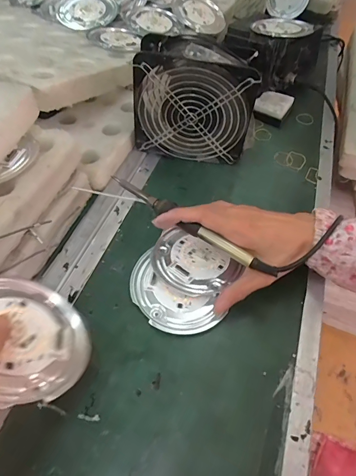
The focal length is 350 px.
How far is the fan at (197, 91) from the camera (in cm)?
46.0
